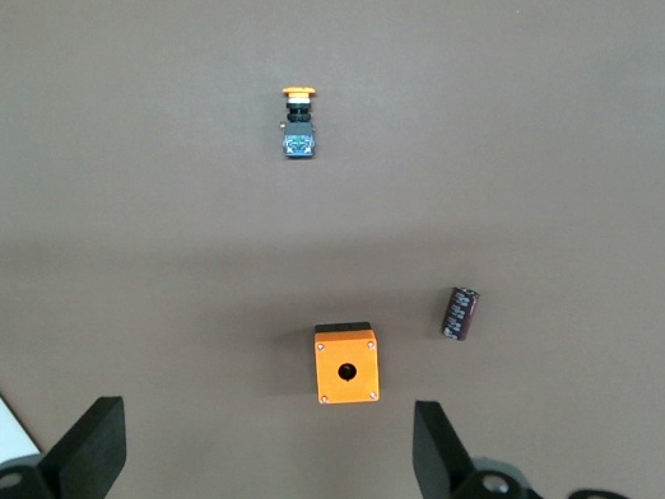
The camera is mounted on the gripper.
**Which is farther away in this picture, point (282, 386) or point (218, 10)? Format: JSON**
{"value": "point (282, 386)"}

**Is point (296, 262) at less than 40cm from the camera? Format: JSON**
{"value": false}

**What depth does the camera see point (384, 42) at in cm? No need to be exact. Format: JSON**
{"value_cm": 58}

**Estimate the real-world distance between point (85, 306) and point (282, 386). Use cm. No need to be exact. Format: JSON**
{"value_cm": 28}

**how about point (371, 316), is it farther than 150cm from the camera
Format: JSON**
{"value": false}

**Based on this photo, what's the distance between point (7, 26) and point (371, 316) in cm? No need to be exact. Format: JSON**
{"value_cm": 57}

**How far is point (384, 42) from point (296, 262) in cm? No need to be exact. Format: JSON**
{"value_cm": 29}

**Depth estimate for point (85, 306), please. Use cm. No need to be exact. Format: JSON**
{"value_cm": 63}

